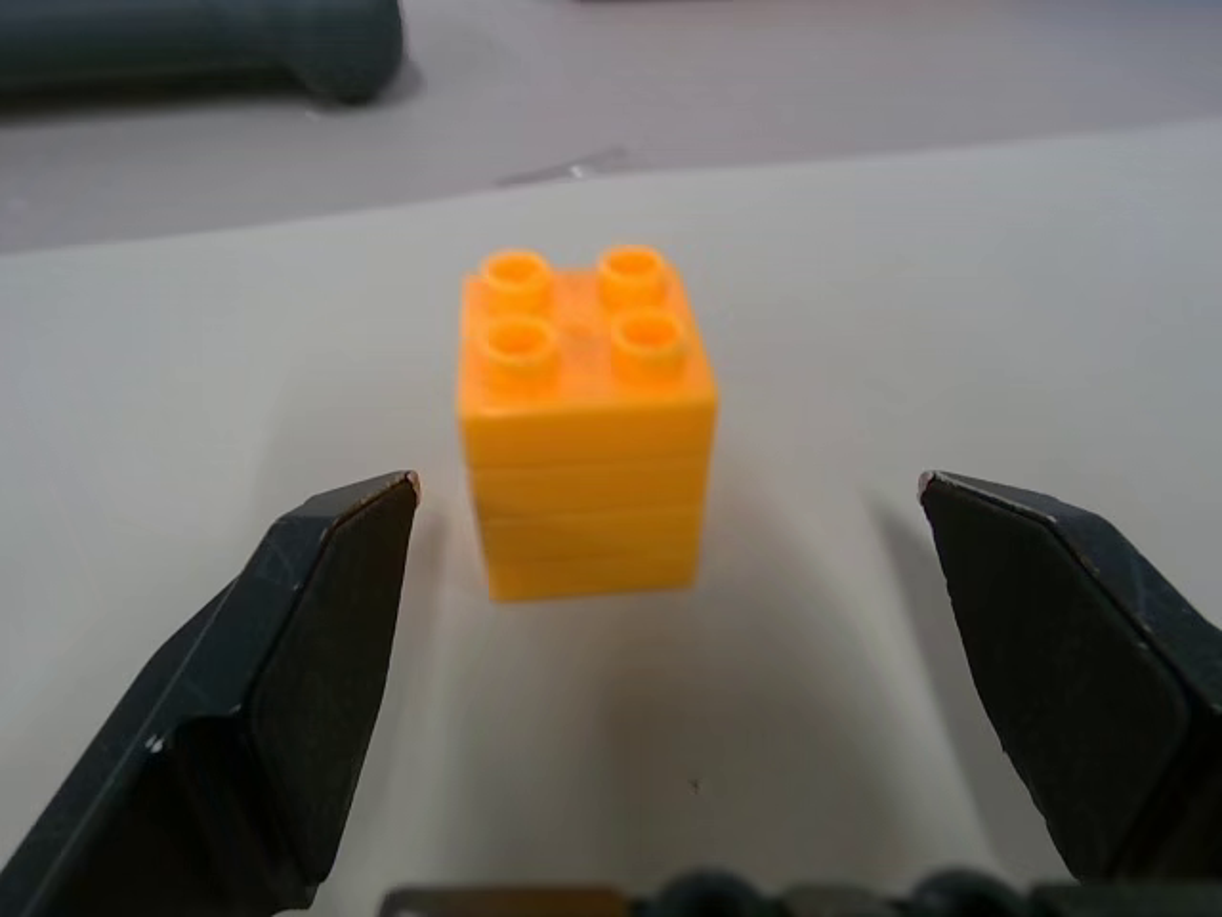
Give your best guess for how wide the orange-yellow cube is.
A. 1.5 centimetres B. 3.1 centimetres C. 0.7 centimetres
=> B
Estimate the camera's range to the orange-yellow cube.
A. 9.3 centimetres B. 5.8 centimetres C. 14.9 centimetres D. 23.9 centimetres
=> A
